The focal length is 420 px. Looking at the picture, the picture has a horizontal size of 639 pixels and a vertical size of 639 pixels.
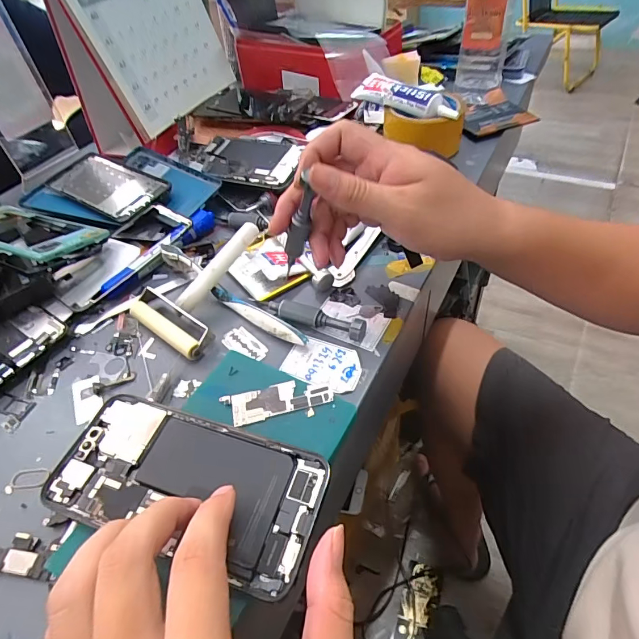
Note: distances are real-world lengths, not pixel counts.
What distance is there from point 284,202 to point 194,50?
423 millimetres

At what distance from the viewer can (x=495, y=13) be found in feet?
1.660

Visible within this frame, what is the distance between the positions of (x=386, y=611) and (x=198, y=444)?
2.463 feet

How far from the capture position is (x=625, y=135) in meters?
1.842

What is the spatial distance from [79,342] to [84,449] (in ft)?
0.413

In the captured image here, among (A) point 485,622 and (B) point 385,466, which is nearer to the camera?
(A) point 485,622

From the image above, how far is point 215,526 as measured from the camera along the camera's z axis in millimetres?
186

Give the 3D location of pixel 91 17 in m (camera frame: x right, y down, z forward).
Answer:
(-0.254, -0.336, 0.465)

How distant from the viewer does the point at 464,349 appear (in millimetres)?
607

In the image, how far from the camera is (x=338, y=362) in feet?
1.043

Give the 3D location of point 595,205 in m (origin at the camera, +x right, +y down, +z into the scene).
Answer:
(1.017, -0.422, 1.544)

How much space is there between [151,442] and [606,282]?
1.196 ft

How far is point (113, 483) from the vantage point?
245mm

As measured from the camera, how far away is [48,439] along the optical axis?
29.5cm

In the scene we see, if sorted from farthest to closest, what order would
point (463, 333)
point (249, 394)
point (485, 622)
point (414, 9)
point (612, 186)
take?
point (612, 186), point (414, 9), point (485, 622), point (463, 333), point (249, 394)

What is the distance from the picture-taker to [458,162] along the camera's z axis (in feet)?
1.632

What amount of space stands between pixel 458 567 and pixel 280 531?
783mm

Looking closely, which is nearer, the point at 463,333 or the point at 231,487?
the point at 231,487

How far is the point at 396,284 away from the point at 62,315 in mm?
291

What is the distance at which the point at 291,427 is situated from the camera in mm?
267

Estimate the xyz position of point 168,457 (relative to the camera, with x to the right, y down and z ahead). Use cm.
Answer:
(-9.2, 8.4, 25.4)

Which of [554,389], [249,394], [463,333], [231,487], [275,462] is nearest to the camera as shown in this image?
[231,487]

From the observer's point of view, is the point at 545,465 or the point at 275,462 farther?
the point at 545,465
